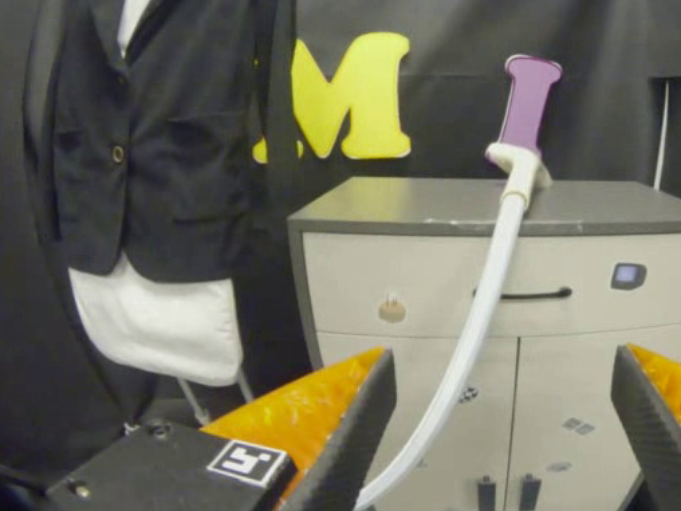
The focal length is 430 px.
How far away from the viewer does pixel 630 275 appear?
42.2cm

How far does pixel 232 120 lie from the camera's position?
555 mm

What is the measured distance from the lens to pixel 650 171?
77.3cm

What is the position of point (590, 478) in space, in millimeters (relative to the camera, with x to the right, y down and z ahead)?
(376, 487, 583)

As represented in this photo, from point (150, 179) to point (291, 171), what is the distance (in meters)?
0.222

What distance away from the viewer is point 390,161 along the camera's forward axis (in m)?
0.937

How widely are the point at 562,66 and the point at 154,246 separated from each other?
92.0 cm

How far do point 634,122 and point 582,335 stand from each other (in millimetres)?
648

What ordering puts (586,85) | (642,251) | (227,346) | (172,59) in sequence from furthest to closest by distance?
(586,85)
(227,346)
(172,59)
(642,251)

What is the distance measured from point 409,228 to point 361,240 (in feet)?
0.189

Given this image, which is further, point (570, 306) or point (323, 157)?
point (323, 157)

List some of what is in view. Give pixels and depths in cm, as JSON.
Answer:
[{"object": "white shirt", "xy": [160, 323], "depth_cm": 64.3}, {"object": "black jacket", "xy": [177, 98], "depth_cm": 54.6}, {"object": "grey-topped cabinet", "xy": [508, 362], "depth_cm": 50.9}]

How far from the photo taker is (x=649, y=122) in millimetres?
729

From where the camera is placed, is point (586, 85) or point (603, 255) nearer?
point (603, 255)

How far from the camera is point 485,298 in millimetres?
383

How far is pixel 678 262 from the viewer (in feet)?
1.313

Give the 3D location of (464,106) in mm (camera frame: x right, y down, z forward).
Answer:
(261, -375, 869)

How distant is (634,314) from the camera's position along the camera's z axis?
1.444ft
